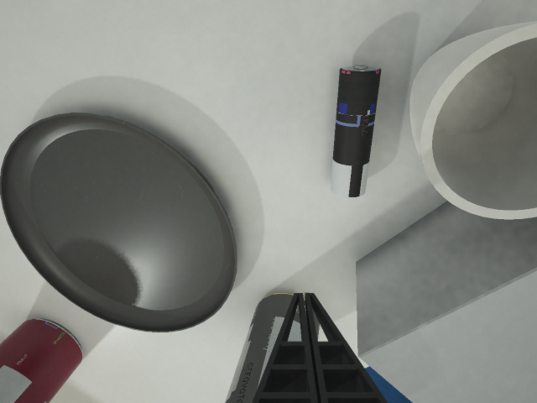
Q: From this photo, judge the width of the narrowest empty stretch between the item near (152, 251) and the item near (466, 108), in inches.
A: ~5 inches.
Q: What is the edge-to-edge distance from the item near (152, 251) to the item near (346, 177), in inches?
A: ~3 inches.
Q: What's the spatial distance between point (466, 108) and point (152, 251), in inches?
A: ~9 inches.
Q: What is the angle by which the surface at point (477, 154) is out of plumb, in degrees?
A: ~7 deg.
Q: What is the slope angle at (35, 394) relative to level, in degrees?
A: ~90 deg.
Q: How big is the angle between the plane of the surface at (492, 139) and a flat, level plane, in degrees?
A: ~82 deg.
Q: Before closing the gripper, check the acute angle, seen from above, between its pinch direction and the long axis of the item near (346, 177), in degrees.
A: ~89 deg.
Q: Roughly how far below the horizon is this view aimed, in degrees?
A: ~60 deg.
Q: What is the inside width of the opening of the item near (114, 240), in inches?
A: ~8 inches.
